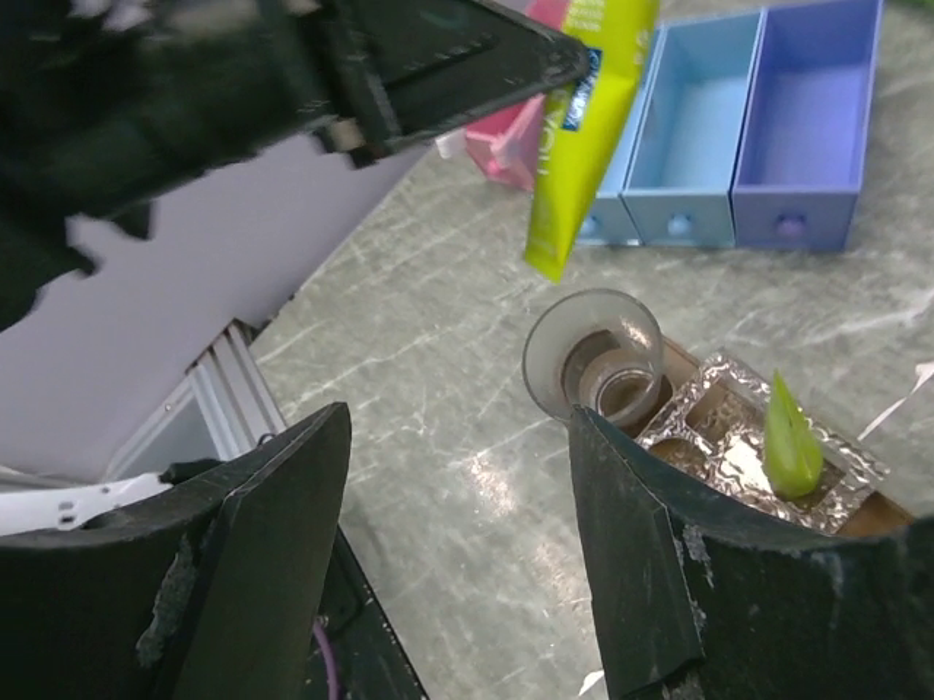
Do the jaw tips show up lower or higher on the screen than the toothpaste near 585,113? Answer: lower
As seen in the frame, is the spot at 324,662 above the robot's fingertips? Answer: no
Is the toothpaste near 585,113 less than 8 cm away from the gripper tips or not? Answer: no
